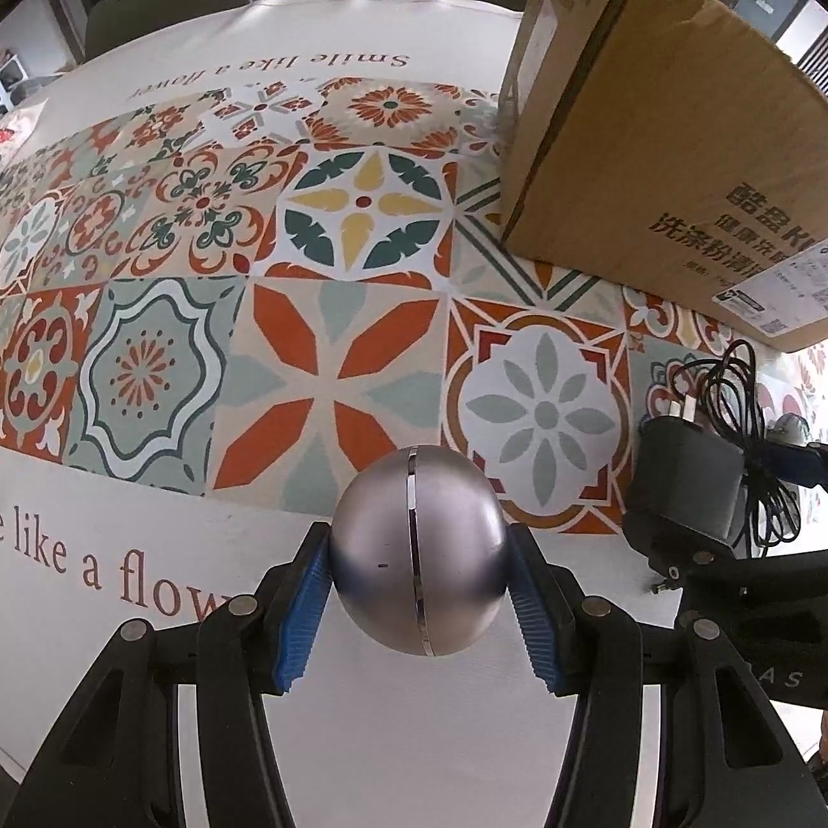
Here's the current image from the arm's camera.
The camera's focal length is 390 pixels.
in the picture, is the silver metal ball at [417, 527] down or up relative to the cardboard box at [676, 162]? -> down
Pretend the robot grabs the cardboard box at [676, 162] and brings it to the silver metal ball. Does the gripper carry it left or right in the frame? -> left
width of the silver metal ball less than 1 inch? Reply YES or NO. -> NO
